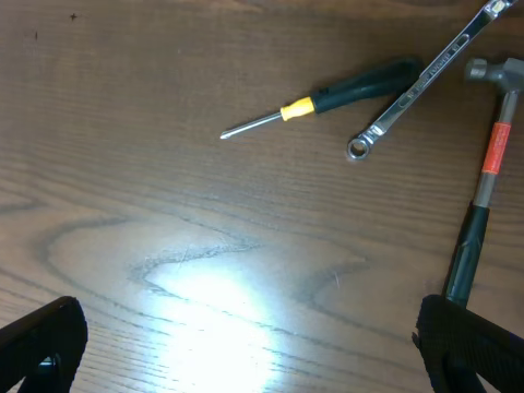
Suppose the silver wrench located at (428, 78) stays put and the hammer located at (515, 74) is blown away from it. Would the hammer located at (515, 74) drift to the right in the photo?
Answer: Yes
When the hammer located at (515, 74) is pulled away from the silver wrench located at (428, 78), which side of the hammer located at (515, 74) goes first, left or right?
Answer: Right
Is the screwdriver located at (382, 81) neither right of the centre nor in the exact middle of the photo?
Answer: No
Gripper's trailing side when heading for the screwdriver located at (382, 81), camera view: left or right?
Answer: Left
